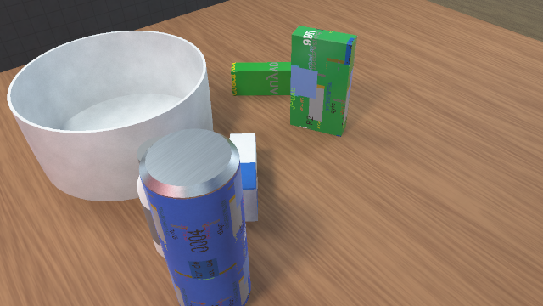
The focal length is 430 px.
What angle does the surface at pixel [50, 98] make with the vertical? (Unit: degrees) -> 1
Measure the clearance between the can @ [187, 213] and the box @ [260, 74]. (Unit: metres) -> 0.226
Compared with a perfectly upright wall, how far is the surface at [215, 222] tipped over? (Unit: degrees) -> 0
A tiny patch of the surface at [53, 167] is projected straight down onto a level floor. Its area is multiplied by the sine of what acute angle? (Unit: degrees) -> 2
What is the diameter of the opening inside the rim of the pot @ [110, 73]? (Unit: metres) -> 0.169
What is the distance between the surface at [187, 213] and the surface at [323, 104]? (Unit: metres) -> 0.244
